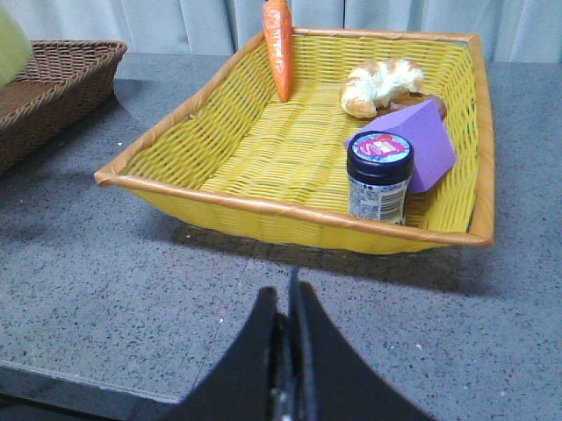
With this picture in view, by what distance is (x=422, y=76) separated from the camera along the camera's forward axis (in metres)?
0.49

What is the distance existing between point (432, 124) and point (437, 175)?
43 mm

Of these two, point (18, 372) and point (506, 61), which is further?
point (506, 61)

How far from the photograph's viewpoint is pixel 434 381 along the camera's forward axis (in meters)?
0.26

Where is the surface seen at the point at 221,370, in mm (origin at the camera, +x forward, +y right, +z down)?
(76, -10, 30)

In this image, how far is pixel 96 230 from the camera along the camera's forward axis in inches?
15.53

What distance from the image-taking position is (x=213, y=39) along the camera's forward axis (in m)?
0.77

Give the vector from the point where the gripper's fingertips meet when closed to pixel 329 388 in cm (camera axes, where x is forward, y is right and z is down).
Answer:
(-4.8, 0.5, -0.2)

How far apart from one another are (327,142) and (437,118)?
0.14 metres

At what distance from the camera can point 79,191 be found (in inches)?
17.57

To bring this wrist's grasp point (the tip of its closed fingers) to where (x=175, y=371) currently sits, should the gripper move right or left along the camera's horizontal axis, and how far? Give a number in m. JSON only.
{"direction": "left", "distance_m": 0.068}

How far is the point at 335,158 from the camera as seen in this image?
0.46 m

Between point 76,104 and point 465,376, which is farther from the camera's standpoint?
point 76,104

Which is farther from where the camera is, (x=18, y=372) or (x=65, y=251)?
(x=65, y=251)

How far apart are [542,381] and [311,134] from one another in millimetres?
330

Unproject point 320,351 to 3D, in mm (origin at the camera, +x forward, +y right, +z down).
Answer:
(80, 8, 28)

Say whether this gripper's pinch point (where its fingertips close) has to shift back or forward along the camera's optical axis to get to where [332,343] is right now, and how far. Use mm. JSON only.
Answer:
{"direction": "back", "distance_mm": 34}

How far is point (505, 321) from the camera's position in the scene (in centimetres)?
29.3

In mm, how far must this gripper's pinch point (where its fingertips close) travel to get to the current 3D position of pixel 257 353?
37

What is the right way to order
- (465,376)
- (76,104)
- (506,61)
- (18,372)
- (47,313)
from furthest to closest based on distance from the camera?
(506,61) → (76,104) → (47,313) → (18,372) → (465,376)

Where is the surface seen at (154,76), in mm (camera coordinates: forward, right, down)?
(709, -201, -202)

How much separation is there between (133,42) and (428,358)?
76.3 cm

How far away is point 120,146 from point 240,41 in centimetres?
34.8

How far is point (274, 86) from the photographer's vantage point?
584mm

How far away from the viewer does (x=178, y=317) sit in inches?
12.18

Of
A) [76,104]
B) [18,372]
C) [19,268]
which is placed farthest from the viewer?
[76,104]

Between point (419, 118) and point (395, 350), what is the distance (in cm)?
18.6
